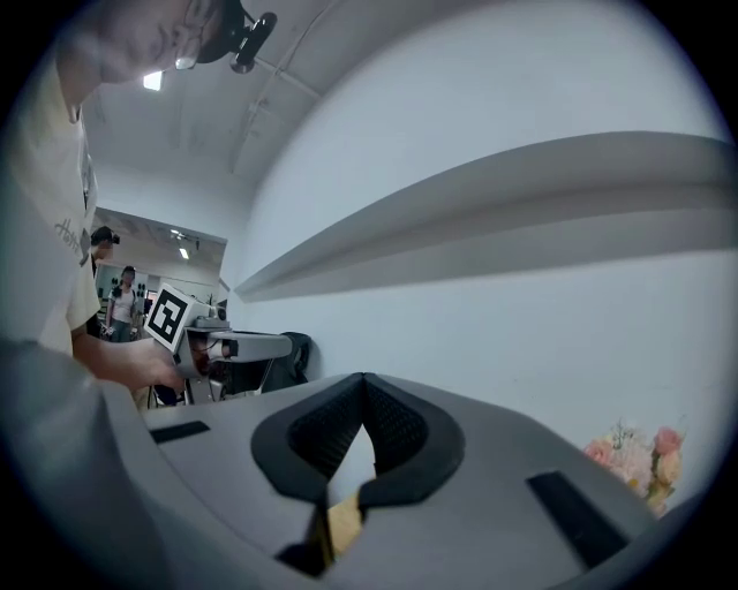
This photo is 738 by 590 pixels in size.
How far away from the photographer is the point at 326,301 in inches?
27.77

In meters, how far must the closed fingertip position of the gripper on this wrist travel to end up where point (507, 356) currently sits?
0.348

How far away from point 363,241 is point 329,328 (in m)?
0.362

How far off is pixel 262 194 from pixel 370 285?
1.885 m

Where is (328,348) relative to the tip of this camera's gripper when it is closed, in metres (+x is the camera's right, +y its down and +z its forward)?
(-0.152, 0.173, 0.556)

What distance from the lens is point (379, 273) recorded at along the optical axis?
540mm

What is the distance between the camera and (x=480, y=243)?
0.352 meters

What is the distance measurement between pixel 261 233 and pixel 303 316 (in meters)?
0.796

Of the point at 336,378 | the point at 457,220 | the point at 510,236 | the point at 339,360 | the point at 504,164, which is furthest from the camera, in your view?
the point at 339,360

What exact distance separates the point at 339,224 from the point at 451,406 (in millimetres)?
476

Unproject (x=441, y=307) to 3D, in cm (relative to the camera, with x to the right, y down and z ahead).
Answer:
(17.5, 3.7, 39.9)

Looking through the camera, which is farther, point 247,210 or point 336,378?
point 247,210

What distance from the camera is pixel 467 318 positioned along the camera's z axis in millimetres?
353

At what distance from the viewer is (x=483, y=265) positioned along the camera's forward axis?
343mm

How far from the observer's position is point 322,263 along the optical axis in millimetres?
772

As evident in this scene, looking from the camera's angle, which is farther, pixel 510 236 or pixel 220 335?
pixel 510 236

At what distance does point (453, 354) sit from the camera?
360 millimetres

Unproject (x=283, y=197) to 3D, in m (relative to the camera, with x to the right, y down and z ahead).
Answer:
(-0.511, -0.566, 0.911)

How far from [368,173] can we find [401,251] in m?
0.233

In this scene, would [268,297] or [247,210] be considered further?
[247,210]

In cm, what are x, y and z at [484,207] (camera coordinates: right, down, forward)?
(27.4, -19.7, 34.2)

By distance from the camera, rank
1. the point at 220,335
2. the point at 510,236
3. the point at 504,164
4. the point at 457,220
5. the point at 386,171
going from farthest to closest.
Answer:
the point at 457,220
the point at 386,171
the point at 510,236
the point at 504,164
the point at 220,335

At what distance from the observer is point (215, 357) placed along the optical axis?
0.545 ft

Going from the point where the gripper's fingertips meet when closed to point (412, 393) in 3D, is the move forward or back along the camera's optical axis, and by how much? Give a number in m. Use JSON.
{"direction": "back", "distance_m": 0.026}

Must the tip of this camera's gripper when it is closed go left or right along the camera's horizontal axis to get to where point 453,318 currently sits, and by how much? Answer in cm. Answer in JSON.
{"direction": "right", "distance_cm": 20.3}

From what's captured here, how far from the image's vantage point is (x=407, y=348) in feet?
1.443

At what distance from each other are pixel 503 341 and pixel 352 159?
63.4 cm
